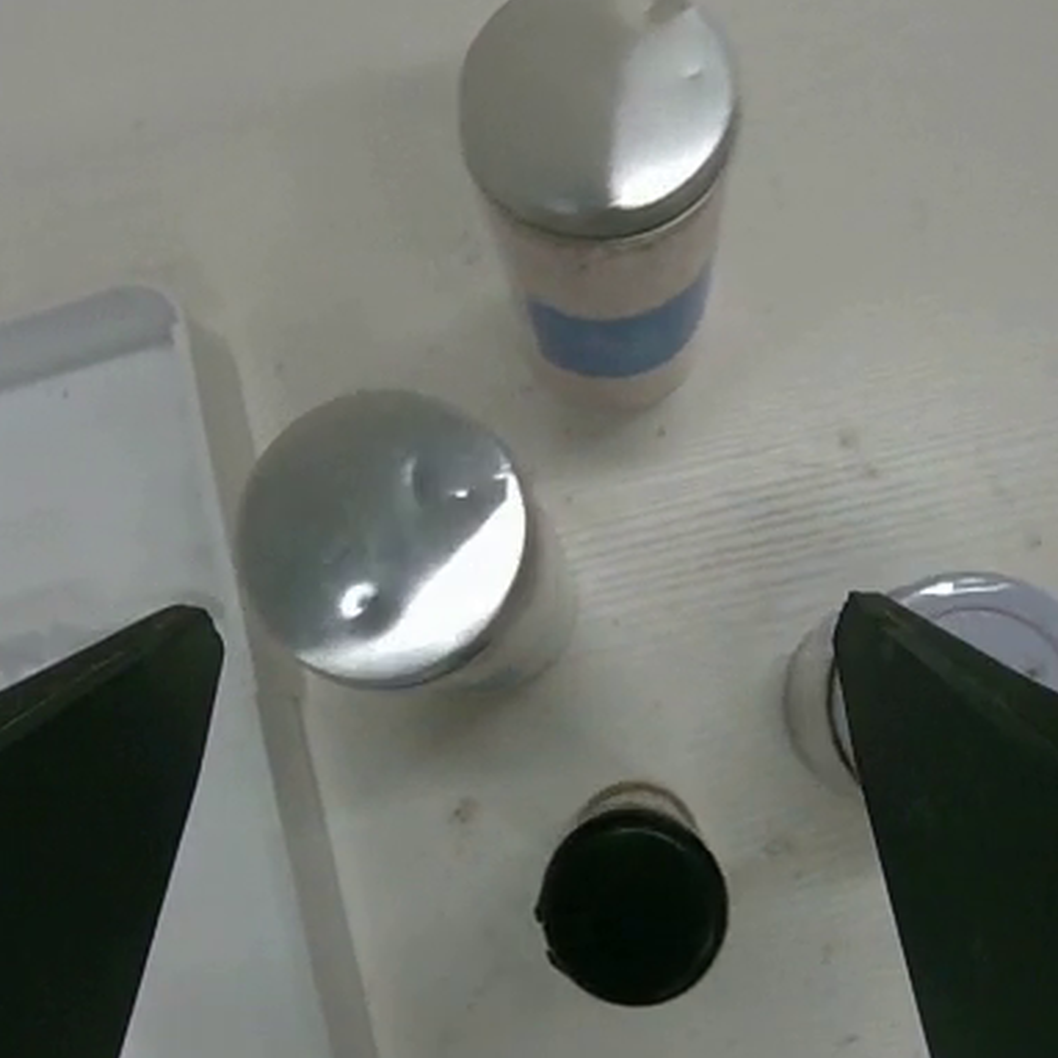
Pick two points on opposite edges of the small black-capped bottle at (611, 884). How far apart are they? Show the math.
Actual size ~ 4.0 cm
Opposite edges: (553, 855), (721, 939)
Size in pixels = sqrt((721 - 553)**2 + (939 - 855)**2) = 188 px
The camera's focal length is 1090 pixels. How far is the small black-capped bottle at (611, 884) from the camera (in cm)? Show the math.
Depth = focal length * actual size / size in pixels = 1090 * 4.0 / 188 = 23.2 cm
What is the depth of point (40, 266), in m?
0.389
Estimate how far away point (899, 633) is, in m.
0.124
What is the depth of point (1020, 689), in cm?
10.5
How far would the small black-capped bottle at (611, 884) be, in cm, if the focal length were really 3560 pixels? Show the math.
Depth = focal length * actual size / size in pixels = 3560 * 4.0 / 188 = 75.7 cm
